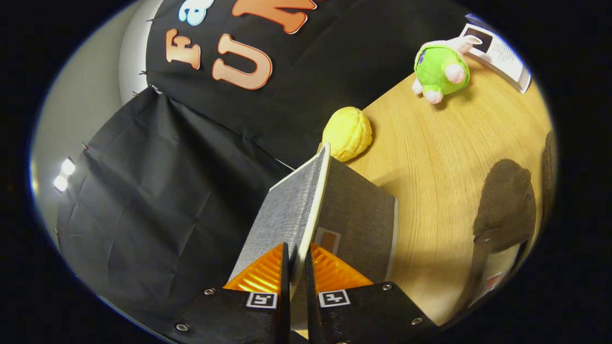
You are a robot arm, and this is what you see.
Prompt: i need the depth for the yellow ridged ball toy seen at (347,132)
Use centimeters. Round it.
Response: 43 cm.

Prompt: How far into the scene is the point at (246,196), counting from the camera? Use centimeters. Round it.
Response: 92 cm.

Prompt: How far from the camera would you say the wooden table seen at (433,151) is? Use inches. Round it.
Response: 11 in.

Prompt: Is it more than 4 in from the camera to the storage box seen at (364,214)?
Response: Yes.

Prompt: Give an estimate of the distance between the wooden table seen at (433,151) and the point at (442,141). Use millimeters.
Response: 31 mm.

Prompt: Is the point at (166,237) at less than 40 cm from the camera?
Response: No.

